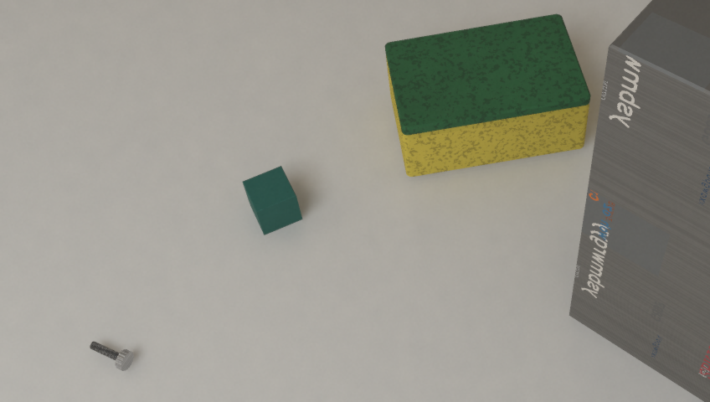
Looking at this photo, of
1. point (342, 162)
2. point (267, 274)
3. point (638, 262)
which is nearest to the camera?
point (638, 262)

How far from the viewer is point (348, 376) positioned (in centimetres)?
44.1

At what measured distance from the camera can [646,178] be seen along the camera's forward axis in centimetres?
33.8

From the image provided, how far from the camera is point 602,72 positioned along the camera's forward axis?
0.53 metres

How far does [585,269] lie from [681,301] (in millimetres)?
45

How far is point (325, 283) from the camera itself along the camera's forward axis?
47.0cm

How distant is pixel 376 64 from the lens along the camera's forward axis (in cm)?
55.0

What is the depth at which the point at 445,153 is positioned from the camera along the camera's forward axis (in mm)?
487

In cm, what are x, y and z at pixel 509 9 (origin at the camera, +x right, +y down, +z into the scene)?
(8.9, -11.1, 56.4)

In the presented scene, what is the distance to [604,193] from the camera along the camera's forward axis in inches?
14.19

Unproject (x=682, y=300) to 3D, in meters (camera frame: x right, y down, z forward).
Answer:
(0.126, 0.038, 0.374)

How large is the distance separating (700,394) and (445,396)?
0.354ft

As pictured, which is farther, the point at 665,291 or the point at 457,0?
the point at 457,0

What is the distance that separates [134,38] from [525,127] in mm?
248

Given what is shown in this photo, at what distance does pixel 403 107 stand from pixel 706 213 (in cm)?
18.2

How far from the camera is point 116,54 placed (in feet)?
1.90

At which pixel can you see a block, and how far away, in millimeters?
(272, 200), 476 millimeters

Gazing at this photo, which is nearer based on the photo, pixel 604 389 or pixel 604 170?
pixel 604 170
